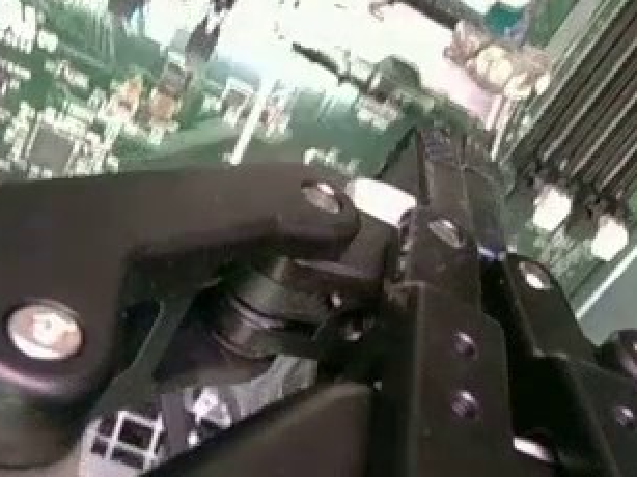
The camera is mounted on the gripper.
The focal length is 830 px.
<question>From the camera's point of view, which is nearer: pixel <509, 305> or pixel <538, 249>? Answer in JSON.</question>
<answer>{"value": "pixel <509, 305>"}</answer>
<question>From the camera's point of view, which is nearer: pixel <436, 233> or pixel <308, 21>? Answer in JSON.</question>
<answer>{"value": "pixel <436, 233>"}</answer>
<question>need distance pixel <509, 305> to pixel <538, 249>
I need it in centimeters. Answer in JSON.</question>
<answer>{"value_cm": 13.8}</answer>
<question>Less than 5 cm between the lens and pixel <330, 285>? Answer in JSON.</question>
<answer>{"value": false}</answer>
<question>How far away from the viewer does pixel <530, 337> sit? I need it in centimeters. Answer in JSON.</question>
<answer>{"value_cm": 11.0}</answer>
